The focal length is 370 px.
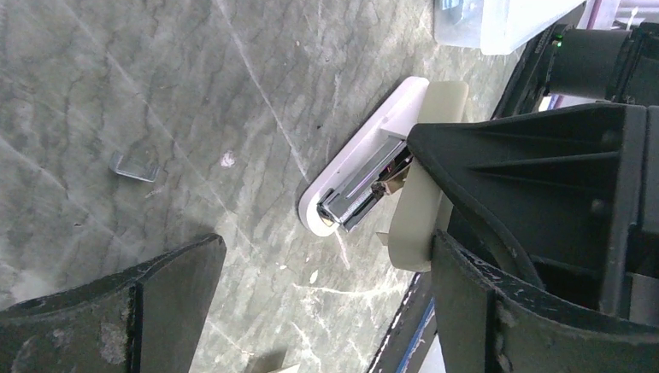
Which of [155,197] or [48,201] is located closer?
[48,201]

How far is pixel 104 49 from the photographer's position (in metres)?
0.102

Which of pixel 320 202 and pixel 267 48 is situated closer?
pixel 267 48

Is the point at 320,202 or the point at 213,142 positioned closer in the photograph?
the point at 213,142

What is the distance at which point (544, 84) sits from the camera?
36.3 cm

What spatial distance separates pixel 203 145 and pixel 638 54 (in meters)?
0.366

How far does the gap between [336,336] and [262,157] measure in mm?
152

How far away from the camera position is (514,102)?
0.342m

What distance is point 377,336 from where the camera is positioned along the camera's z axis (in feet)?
0.985

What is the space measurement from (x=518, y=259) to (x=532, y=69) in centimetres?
30.3

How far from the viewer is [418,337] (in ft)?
1.182

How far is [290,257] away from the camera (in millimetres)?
188

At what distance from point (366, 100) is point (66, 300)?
0.515 feet

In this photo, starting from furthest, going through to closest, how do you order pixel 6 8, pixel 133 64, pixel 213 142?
pixel 213 142, pixel 133 64, pixel 6 8

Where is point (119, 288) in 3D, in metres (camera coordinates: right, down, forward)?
(-0.049, 0.024, 0.085)

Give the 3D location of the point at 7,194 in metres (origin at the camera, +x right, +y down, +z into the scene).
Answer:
(-0.084, 0.002, 0.095)

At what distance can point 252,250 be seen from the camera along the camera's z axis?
6.56 inches

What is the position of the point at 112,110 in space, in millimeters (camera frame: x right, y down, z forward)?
(-64, -22, 108)

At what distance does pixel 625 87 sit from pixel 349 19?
0.289 metres

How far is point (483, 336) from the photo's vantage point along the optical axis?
81 mm

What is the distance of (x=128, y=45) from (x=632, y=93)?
37.9cm

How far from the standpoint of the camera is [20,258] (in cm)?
10.1

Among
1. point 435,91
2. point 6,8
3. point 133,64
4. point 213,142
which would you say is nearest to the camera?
point 6,8
